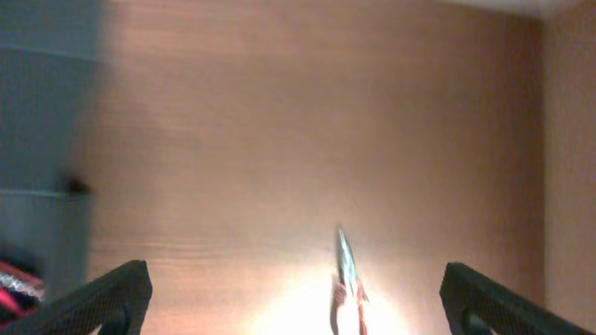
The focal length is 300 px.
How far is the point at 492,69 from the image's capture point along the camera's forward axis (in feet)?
1.63

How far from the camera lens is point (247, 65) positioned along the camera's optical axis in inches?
16.23

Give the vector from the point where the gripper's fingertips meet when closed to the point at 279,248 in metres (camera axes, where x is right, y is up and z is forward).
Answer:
(-0.021, -0.078, 0.319)

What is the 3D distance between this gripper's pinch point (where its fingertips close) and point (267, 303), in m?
0.35

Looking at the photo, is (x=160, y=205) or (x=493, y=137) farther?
(x=493, y=137)

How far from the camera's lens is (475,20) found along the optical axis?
493 millimetres

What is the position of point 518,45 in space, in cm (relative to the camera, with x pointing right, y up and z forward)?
(38.0, 20.7, 51.0)

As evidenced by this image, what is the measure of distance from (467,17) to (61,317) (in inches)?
23.91

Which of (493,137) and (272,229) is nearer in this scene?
(272,229)

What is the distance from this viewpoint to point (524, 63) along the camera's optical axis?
51.2 cm

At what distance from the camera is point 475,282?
0.08 meters

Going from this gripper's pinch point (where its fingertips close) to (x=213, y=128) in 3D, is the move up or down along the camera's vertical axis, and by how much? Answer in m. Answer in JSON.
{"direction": "up", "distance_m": 0.085}

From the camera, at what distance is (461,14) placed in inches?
19.19

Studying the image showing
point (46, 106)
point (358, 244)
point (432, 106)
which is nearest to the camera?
point (46, 106)

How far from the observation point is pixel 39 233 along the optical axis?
0.35m

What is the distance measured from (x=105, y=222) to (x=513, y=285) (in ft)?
2.03

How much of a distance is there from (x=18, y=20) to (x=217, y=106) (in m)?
0.25

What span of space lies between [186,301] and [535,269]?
21.86 inches

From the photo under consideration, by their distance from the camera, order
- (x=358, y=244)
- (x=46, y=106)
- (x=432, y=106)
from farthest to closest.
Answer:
1. (x=432, y=106)
2. (x=358, y=244)
3. (x=46, y=106)

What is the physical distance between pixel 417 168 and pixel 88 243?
459 millimetres

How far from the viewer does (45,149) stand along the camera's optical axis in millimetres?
352

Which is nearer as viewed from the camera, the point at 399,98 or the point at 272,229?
the point at 272,229

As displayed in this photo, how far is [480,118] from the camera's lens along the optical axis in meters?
0.49

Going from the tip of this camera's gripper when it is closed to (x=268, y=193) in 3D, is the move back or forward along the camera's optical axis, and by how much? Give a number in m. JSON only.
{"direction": "forward", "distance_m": 0.319}

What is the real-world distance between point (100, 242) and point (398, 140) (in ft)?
1.40

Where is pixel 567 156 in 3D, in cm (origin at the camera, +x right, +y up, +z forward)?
(44.6, 1.6, 49.0)

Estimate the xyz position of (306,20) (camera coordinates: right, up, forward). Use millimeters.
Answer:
(17, 209, 432)
